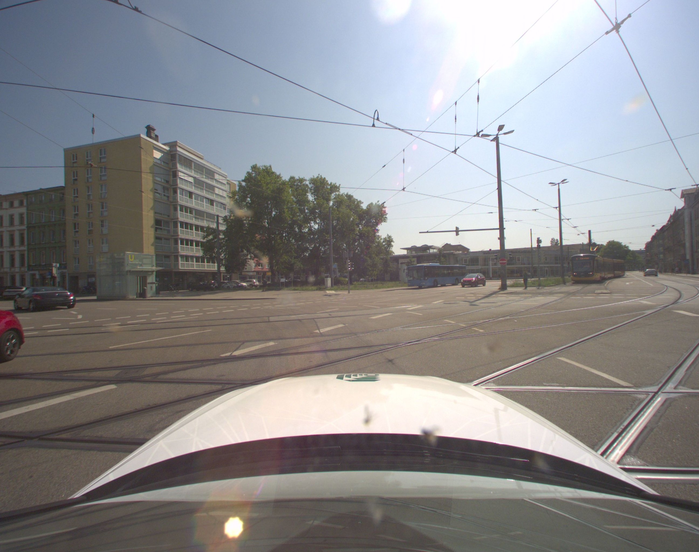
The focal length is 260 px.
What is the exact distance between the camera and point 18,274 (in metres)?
44.6

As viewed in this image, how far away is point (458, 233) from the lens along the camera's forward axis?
25852mm

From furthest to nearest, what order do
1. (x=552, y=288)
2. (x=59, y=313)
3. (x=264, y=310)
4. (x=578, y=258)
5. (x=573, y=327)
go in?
1. (x=578, y=258)
2. (x=552, y=288)
3. (x=59, y=313)
4. (x=264, y=310)
5. (x=573, y=327)

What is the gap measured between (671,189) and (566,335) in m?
14.5

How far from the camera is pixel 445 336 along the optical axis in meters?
6.52

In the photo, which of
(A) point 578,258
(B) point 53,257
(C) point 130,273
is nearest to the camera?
(C) point 130,273

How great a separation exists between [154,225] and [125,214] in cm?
392

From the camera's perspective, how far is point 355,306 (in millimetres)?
13329

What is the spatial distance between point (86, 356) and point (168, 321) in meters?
4.76

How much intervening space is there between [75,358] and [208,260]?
125 ft

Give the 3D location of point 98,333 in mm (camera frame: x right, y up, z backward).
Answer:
(-8058, -1840, -8217)

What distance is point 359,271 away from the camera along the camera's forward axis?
54.5 m

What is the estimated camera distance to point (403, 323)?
8423 mm

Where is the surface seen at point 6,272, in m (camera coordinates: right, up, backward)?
(-60.13, 0.40, -45.17)

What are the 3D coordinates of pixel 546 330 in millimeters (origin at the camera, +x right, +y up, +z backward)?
(4939, -1427, -6727)

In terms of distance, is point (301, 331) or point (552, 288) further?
point (552, 288)

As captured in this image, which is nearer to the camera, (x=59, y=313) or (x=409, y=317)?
(x=409, y=317)

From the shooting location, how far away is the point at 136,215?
38.1m

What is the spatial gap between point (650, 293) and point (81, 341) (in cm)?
2710

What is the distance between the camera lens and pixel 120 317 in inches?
465

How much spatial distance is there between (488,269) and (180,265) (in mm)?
71012

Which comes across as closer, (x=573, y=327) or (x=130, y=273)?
(x=573, y=327)

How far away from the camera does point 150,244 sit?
38.8 meters
